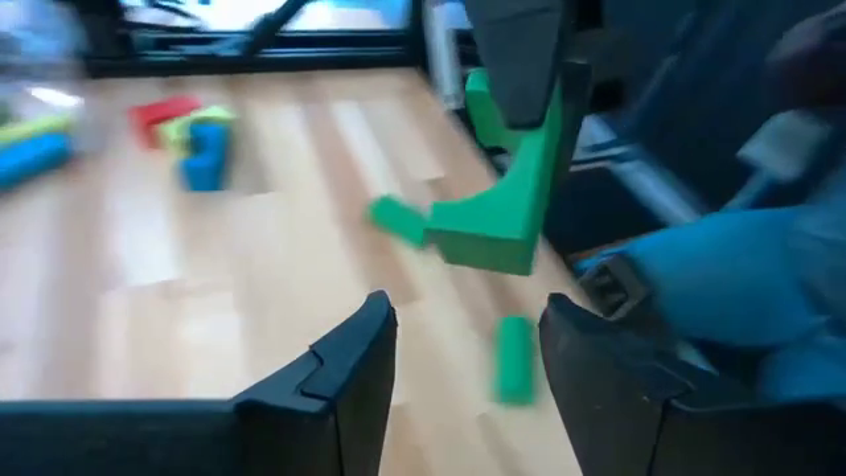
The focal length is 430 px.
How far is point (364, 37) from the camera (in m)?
0.58
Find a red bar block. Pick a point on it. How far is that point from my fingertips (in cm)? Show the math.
Where the fingertips would meet: at (466, 317), depth ≈ 11.0 cm
Red bar block: at (151, 114), depth ≈ 39.7 cm
Forward = object depth - fingertip depth = 39.7 - 11.0 = 28.7 cm
Right of the fingertips ≈ -26.8 cm
Down from the fingertips ≈ -13.9 cm
Distance = √(forward² + right² + down²) = √(28.7² + (-26.8)² + (-13.9)²) = 41.7 cm
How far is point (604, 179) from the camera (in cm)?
193.3
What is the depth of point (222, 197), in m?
0.38
